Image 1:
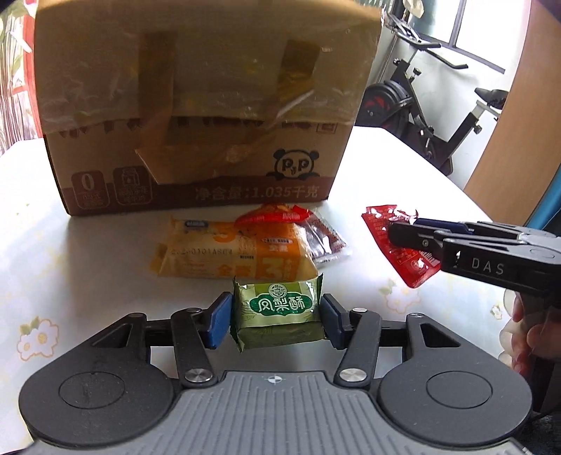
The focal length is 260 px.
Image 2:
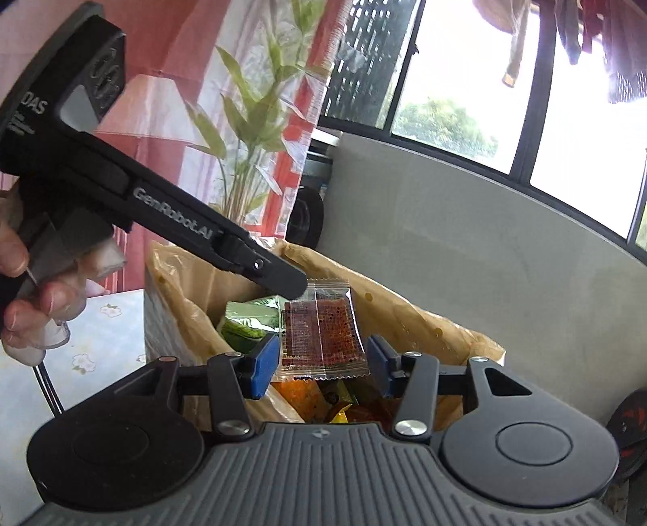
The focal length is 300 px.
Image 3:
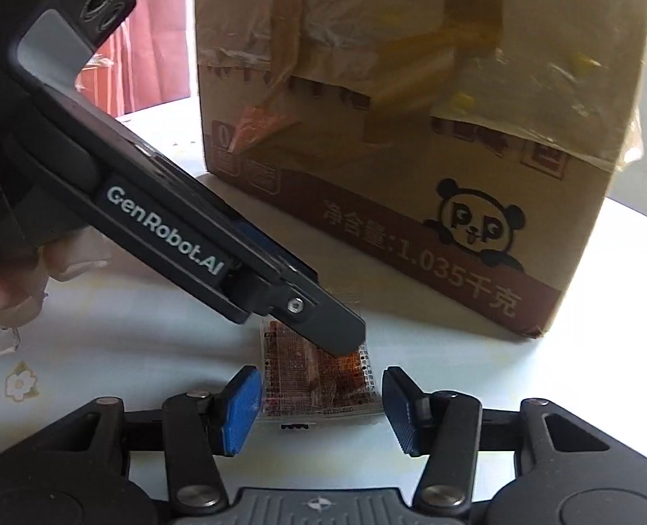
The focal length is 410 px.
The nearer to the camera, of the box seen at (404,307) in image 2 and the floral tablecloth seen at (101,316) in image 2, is the box.
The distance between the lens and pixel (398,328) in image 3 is 19.9 cm.
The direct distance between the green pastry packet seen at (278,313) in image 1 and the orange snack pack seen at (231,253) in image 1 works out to 6.7 cm.
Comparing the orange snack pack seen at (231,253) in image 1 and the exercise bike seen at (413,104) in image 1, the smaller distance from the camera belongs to the orange snack pack.
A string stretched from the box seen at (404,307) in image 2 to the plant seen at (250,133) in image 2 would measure 55.8 cm.
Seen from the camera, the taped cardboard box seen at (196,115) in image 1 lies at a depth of 18.0 cm.
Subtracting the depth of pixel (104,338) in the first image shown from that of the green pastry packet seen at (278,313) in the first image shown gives 5.7 cm.
